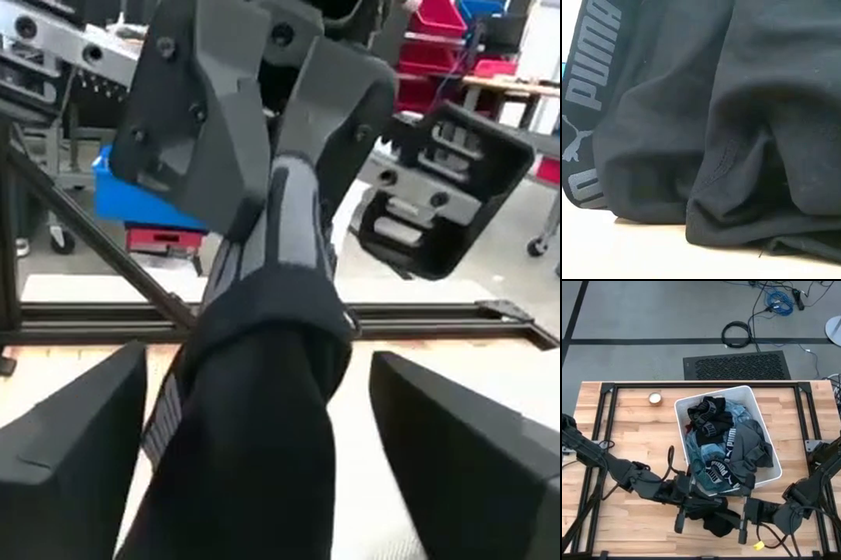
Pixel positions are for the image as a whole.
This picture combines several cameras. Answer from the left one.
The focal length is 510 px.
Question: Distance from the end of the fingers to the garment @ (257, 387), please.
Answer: ~0.025 m

